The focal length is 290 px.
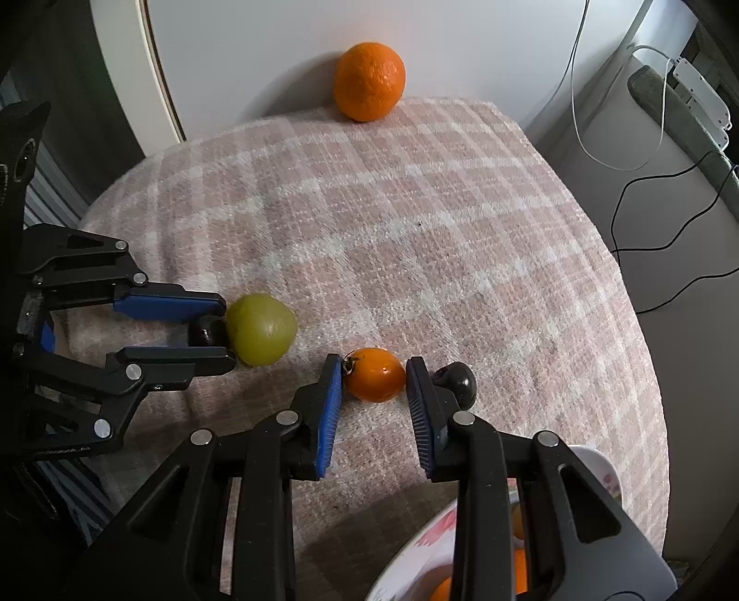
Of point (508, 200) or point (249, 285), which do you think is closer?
point (249, 285)

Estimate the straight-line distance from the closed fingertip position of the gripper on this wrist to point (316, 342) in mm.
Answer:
33

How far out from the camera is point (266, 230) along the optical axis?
0.161 meters

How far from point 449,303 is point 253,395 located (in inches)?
4.65

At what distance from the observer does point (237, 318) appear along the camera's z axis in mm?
116

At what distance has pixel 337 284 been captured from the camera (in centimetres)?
15.5

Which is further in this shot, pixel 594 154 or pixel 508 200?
pixel 594 154

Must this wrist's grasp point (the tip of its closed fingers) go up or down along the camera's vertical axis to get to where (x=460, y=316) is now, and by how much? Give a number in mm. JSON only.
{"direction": "up", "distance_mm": 23}

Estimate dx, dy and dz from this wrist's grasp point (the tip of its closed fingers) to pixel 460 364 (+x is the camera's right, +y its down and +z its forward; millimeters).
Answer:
(43, -1, 3)

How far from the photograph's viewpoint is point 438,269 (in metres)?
0.168

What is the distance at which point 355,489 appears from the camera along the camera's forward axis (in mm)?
114

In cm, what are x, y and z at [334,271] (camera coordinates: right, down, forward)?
(-2.1, -1.2, 15.8)

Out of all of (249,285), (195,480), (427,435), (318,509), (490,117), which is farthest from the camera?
(490,117)

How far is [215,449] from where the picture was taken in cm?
6.2

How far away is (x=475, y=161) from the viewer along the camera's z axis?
215mm

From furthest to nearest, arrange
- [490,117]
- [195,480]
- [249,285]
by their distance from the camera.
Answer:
[490,117], [249,285], [195,480]

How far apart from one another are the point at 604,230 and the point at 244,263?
55.5cm

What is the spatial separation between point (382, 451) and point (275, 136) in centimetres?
23.2

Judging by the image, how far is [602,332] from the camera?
0.170m

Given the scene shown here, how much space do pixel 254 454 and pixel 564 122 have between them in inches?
24.37

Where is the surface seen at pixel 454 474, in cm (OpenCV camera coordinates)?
(2.3, 5.1, 6.6)

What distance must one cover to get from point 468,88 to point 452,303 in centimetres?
29.1

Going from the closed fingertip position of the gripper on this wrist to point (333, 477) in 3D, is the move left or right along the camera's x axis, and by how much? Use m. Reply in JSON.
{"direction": "left", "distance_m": 0.019}

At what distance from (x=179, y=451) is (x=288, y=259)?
4.64 inches

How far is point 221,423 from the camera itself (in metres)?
0.116

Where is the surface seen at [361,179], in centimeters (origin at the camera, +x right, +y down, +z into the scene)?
(-0.6, -7.8, 18.7)

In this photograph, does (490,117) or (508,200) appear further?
(490,117)
